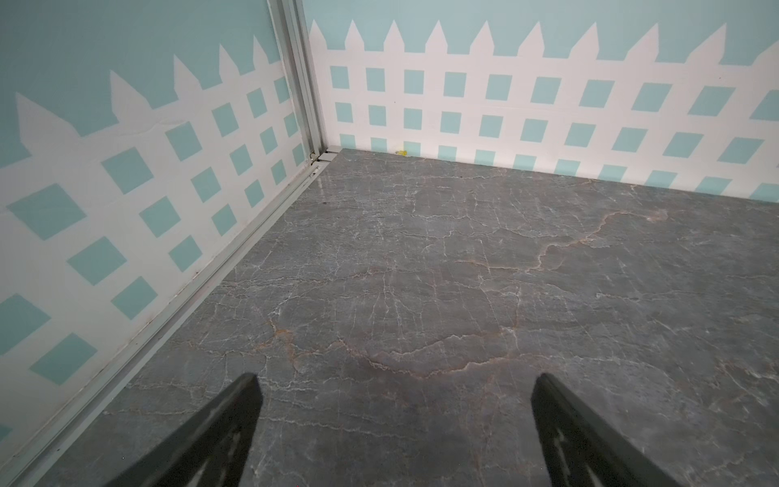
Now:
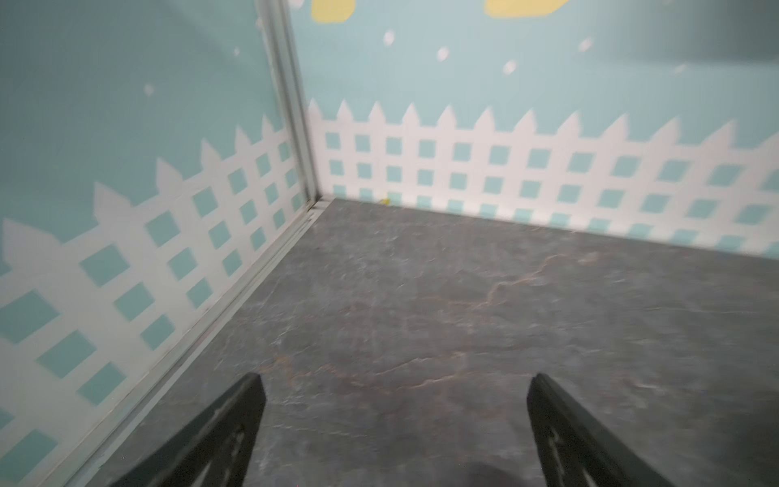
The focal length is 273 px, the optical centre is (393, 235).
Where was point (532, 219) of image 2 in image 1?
[578, 173]
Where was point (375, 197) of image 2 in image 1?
[389, 149]
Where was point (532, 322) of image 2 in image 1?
[598, 292]
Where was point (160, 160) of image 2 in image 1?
[116, 76]
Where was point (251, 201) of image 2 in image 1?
[244, 147]
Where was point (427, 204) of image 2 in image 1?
[451, 156]
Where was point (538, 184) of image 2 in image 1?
[591, 128]
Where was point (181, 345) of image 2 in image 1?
[165, 314]
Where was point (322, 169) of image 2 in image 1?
[327, 114]
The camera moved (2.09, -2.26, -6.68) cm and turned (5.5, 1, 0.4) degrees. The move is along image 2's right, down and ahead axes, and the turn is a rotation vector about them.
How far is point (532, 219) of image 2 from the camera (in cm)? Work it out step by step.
Same point in image 1: (578, 173)
Lens distortion: small
Without the rotation = (578, 173) rotated by (-5.5, -1, -0.4) degrees = (568, 199)
Shift in x = 568 - 532 = 36 px
Pixels from centre = 568 - 393 = 175 px
Depth = (focal length · move right - pixels from centre · move ahead) / shift = (273 · 2.09 - 175 · (-6.68)) / 36 = (570.57 - (-1169)) / 36 = 1739.57 / 36 = 48.3 cm
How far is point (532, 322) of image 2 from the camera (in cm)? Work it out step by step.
Same point in image 1: (598, 292)
Lens distortion: small
Without the rotation = (598, 292) rotated by (-5.5, -1, -0.4) degrees = (596, 318)
Shift in x = 596 - 532 = 64 px
Pixels from centre = 596 - 393 = 203 px
Depth = (focal length · move right - pixels from centre · move ahead) / shift = (273 · 2.09 - 203 · (-6.68)) / 64 = (570.57 - (-1356.04)) / 64 = 1926.61 / 64 = 30.1 cm
